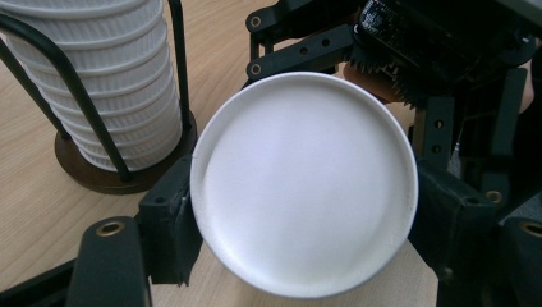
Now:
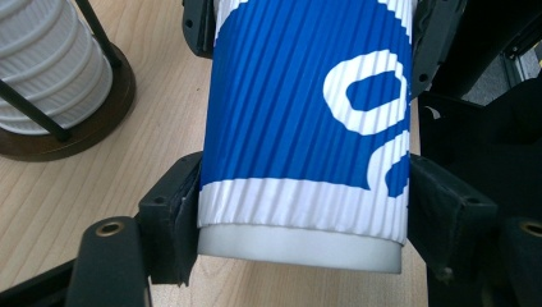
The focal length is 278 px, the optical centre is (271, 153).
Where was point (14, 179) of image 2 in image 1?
[74, 202]
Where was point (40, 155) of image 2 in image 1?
[102, 188]
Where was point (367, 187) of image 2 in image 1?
out of view
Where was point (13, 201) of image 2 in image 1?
[67, 221]
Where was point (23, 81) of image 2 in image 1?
[120, 133]
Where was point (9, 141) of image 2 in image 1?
[84, 169]
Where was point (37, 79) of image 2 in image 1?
[130, 134]
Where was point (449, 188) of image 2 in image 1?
on the gripper
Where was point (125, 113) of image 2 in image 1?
hidden
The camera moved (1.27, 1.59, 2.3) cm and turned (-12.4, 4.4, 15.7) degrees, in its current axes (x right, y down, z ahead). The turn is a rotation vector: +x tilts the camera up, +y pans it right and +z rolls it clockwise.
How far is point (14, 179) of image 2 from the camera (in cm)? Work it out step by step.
In image 1: (74, 202)
Lens distortion: small
With the camera's turn undone = (74, 202) rotated by (12.4, -4.4, -15.7) degrees = (62, 198)
Disparity in x = 62 − 14 = 48 px
Pixels from centre = 62 − 271 = -209 px
Depth = (focal length × move right − pixels from centre × move ahead) / disparity = (278 × 1.27 − (-209) × 2.3) / 48 = (353.06 − (-480.7)) / 48 = 833.76 / 48 = 17.4 cm
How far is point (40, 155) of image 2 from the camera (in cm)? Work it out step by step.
In image 1: (102, 188)
Lens distortion: small
With the camera's turn undone = (102, 188) rotated by (12.4, -4.4, -15.7) degrees = (84, 177)
Disparity in x = 84 − 40 = 44 px
Pixels from centre = 84 − 271 = -187 px
Depth = (focal length × move right − pixels from centre × move ahead) / disparity = (278 × 1.27 − (-187) × 2.3) / 44 = (353.06 − (-430.1)) / 44 = 783.16 / 44 = 17.8 cm
